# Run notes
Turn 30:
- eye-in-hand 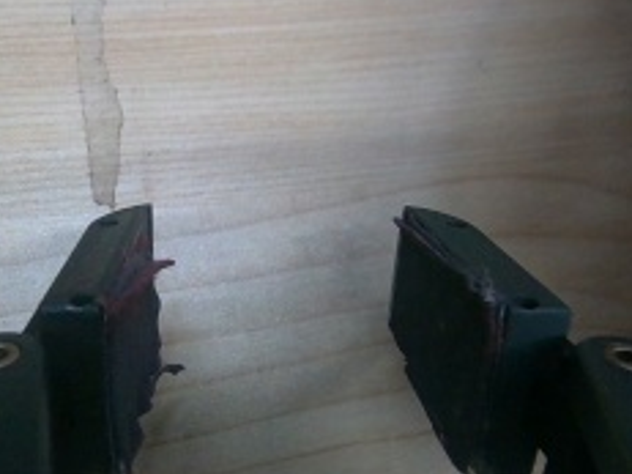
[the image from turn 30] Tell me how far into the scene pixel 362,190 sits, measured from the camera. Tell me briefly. The camera sees pixel 362,190 at a depth of 132 millimeters.
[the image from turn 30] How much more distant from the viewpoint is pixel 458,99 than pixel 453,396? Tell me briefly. Relative to pixel 453,396, pixel 458,99 is further back by 63 millimeters.
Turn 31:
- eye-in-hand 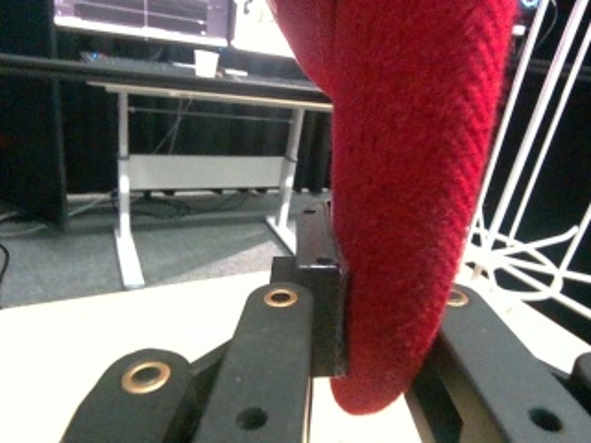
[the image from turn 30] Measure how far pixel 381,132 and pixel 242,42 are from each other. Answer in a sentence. In the real scene, pixel 381,132 and pixel 242,42 are separated by 40 millimeters, point to point.
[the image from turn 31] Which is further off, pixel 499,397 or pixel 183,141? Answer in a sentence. Of pixel 499,397 and pixel 183,141, the camera is farther from pixel 183,141.
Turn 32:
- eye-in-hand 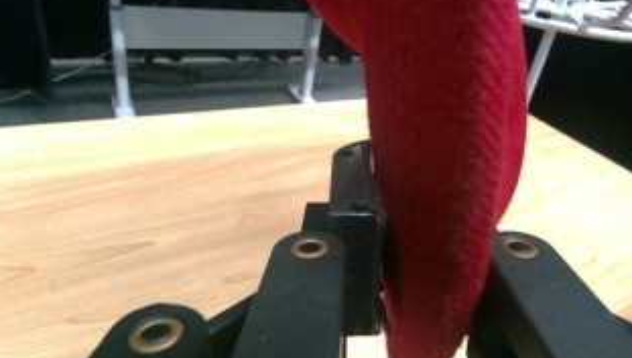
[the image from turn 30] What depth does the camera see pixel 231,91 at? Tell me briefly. Pixel 231,91 has a depth from the camera of 136 millimeters.
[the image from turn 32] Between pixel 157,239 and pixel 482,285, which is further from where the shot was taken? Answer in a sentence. Seen from the camera, of pixel 482,285 and pixel 157,239 the further one is pixel 157,239.
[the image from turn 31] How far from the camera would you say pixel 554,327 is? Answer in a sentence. From where the picture was taken, pixel 554,327 is about 591 millimeters away.
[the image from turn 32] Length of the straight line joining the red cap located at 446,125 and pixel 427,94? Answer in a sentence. As the crow flies, the red cap located at 446,125 to pixel 427,94 is 5 millimeters.
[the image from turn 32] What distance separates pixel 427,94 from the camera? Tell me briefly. From the lens, pixel 427,94 is about 60 millimeters away.
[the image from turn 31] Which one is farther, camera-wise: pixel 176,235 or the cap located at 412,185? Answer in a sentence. Measured from the camera, the farther of pixel 176,235 and the cap located at 412,185 is pixel 176,235.
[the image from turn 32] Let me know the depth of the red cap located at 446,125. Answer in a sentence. The distance from the camera to the red cap located at 446,125 comes out to 60 millimeters.
